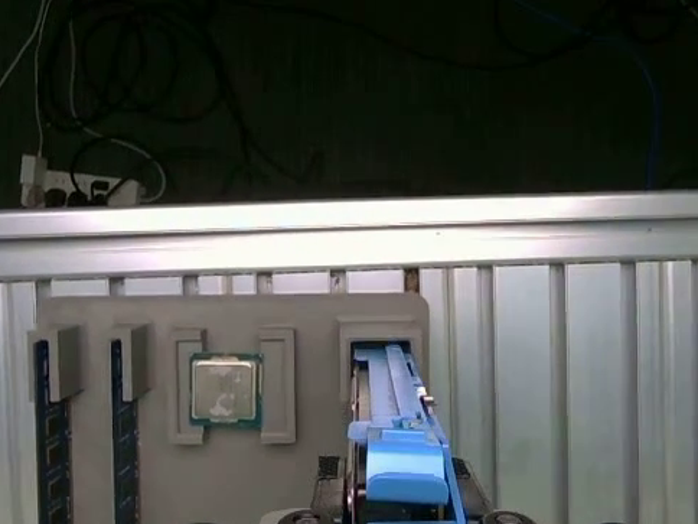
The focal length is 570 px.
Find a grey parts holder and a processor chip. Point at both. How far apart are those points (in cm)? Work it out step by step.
Grey parts holder: at (199, 474), depth ≈ 30.2 cm
Processor chip: at (225, 380), depth ≈ 28.9 cm
Offset across the image ≈ 5.6 cm
Depth offset = 30.2 − 28.9 = 1.3 cm
Straight-line distance = √(offset across the image² + depth offset²) = √(5.6² + 1.3²) = 5.7 cm
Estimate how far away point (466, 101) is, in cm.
114.3
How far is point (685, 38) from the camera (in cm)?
115.0
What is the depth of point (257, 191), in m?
1.137
